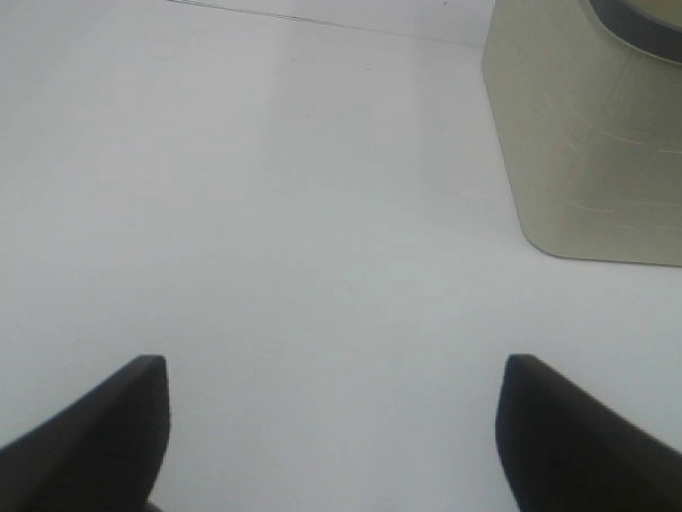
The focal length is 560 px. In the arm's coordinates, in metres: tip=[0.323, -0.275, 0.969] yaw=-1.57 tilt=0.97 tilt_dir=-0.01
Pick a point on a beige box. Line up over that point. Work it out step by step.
Beige box: pixel (593, 147)
Spot straight below the gripper: below the image
Gap right in the image ~ 0.181 m
Gap up in the image ~ 0.229 m
Image right, in the arm's axes = (cos(yaw), sin(yaw)) = (cos(-1.57), sin(-1.57)) = (0.001, -1.000)
Image up, in the arm's axes = (-sin(yaw), cos(yaw)) = (1.000, 0.001)
Move = gap right * image right + gap up * image up = 0.181 * (0.001, -1.000) + 0.229 * (1.000, 0.001) = (0.229, -0.181) m
Target = tip + move = (0.323, -0.275) + (0.229, -0.181) = (0.552, -0.456) m
Distance to move = sqrt(0.229**2 + (-0.181)**2) = 0.292 m
Lined up to begin with (within 0.02 m)? 0.292 >= 0.02, so no
